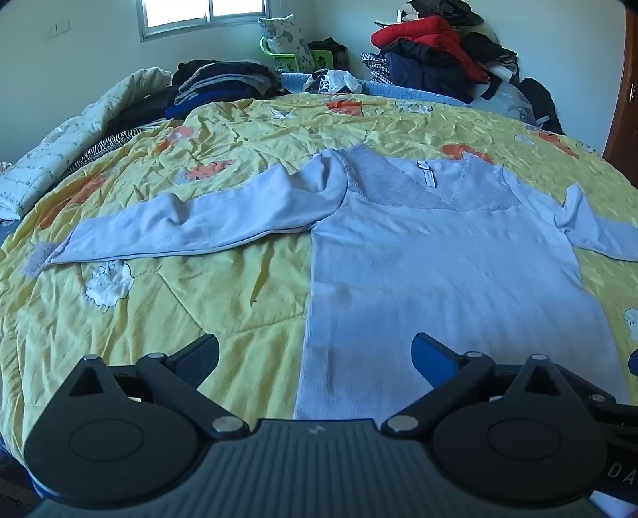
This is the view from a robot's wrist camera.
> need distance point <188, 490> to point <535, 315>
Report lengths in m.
0.270 m
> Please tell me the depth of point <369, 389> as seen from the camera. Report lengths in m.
0.179 m
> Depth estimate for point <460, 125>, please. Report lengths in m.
0.562 m
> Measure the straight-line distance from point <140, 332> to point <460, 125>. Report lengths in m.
0.693 m
